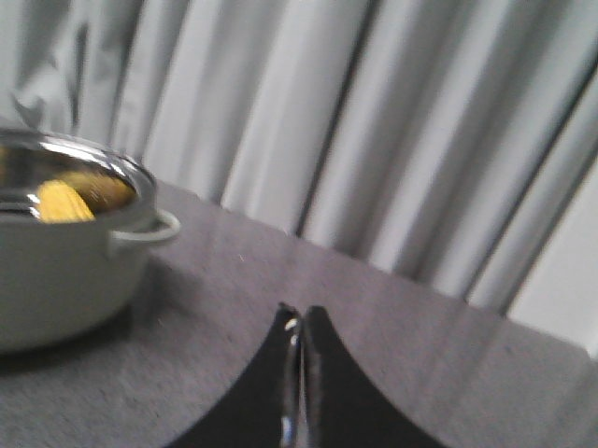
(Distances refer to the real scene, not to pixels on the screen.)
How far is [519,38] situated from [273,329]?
0.671 m

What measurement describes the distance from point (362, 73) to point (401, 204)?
8.34 inches

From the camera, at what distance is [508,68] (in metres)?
0.648

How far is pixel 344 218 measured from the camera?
75.9cm

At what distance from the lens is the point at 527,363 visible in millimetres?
595

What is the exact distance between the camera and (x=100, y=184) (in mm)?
504

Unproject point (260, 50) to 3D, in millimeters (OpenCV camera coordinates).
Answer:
(-70, -268, 753)

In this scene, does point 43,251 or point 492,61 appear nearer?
point 43,251

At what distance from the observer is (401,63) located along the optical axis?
0.669m

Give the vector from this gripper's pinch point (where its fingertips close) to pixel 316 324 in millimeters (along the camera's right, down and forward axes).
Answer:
(2, -7, -15)

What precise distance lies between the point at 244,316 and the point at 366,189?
32.3 cm

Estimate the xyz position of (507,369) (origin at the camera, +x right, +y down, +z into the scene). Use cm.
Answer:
(25.5, 19.3, 57.4)

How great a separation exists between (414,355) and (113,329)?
0.337 meters

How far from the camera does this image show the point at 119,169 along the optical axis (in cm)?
49.6

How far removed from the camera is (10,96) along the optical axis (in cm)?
91.7

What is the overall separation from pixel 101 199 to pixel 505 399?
0.499 m

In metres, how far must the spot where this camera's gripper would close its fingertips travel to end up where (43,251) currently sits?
0.281

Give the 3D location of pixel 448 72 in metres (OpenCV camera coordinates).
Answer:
(0.212, -0.206, 0.668)

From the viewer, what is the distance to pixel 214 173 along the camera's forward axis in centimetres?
81.6

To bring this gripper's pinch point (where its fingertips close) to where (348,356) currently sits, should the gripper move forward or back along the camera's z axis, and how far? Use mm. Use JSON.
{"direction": "back", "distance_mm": 28}

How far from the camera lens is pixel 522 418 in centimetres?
49.1

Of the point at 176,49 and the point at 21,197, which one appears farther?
the point at 176,49

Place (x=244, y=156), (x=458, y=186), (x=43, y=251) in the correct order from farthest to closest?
(x=244, y=156) → (x=458, y=186) → (x=43, y=251)

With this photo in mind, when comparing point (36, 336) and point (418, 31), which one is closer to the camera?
point (36, 336)

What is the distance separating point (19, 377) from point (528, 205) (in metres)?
0.631

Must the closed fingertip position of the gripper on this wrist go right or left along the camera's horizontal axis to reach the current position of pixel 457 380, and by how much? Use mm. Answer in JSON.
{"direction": "right", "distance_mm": 175}

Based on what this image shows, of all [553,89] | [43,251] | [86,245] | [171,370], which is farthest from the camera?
[553,89]
